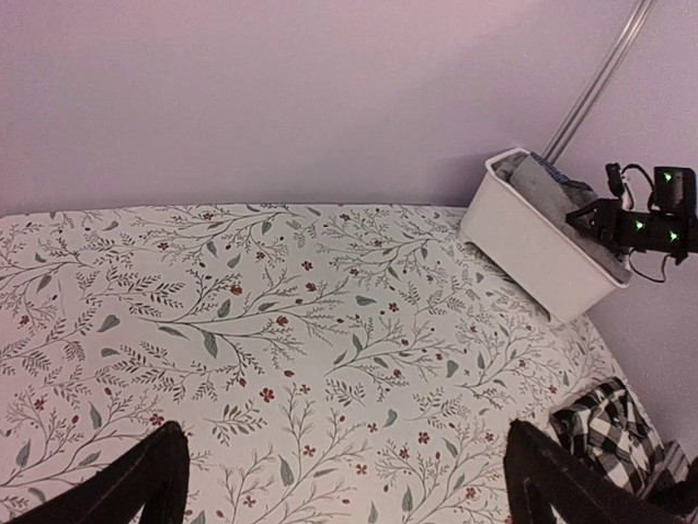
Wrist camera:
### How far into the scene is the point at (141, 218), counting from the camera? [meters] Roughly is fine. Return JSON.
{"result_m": 0.50}

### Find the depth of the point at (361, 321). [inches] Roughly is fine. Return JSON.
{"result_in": 20}

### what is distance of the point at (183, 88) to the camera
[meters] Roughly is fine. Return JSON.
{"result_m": 0.42}

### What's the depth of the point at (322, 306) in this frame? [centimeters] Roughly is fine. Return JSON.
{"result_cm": 51}

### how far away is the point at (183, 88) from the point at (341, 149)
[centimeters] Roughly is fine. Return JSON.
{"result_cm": 28}

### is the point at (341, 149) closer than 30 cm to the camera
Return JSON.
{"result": false}

